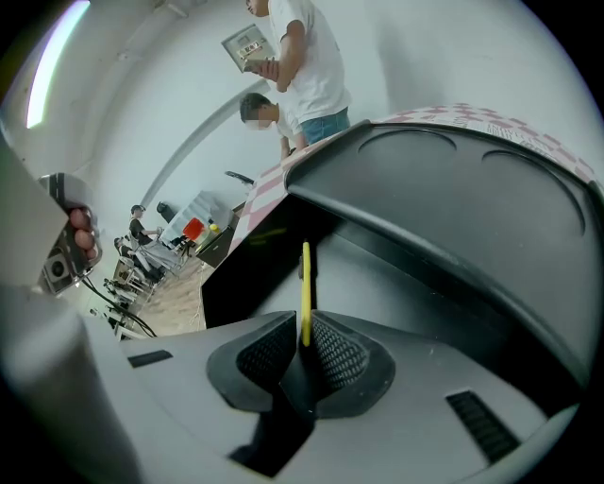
Input: Find a yellow strip. Give the pixel, then the depth in cm.
Output: (x=304, y=285), 13 centimetres
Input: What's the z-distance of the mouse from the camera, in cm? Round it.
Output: not in the image
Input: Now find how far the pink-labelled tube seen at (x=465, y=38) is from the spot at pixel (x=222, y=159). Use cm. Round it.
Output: not in this picture
